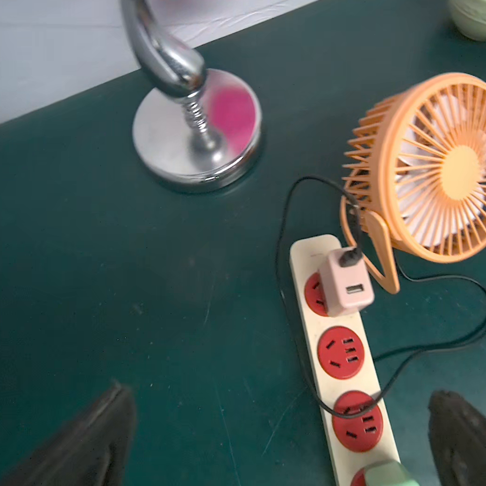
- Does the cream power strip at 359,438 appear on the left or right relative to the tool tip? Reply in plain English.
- Measured against the claw, the cream power strip at 359,438 lies right.
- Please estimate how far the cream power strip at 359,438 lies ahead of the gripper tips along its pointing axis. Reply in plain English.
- Ignoring sideways offset, the cream power strip at 359,438 is ahead of the fingertips along the gripper's axis by 2.9 inches.
